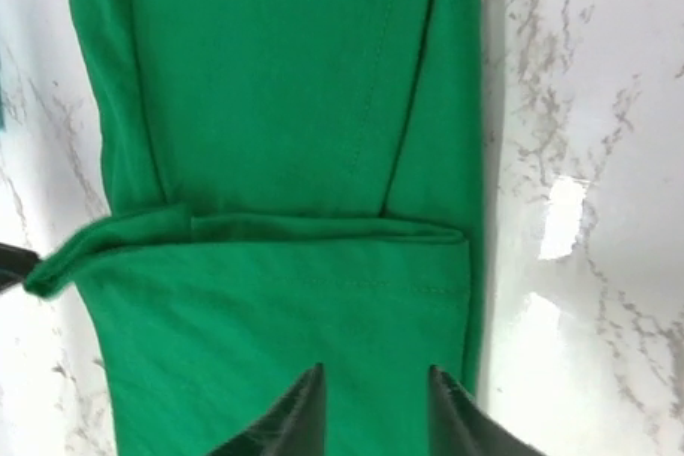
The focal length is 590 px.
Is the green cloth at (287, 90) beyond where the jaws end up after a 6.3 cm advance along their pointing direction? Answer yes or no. Yes.
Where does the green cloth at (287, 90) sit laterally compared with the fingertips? Left by 3.1 cm.
